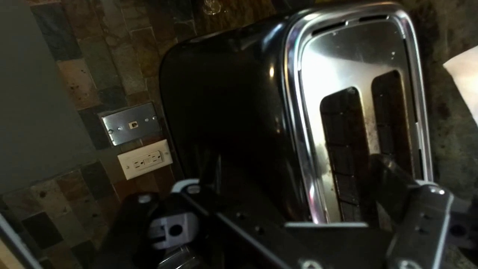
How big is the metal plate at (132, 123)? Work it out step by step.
Real size ~ 11.4 cm
Edge pixels: (107, 131), (156, 116)
Size in the image = sqrt((156 - 107)**2 + (131 - 116)**2) = 51 px
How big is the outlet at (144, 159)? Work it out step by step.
Real size ~ 11.9 cm
Edge pixels: (122, 167), (169, 151)
Size in the image = sqrt((169 - 122)**2 + (167 - 151)**2) = 50 px
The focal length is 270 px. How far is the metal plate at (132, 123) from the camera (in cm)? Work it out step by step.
Distance from the camera = focal length * real size / size in the image = 270 * 11.4 / 51 = 60.4 cm
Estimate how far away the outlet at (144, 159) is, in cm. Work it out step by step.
Distance from the camera = focal length * real size / size in the image = 270 * 11.9 / 50 = 64.3 cm
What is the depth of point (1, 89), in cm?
50.0
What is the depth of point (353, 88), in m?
0.179
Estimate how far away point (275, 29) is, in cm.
15.5
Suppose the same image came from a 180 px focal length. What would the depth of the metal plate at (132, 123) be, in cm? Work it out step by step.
Distance from the camera = focal length * real size / size in the image = 180 * 11.4 / 51 = 40.2 cm
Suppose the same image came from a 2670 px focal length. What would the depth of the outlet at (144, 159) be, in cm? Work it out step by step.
Distance from the camera = focal length * real size / size in the image = 2670 * 11.9 / 50 = 635.5 cm
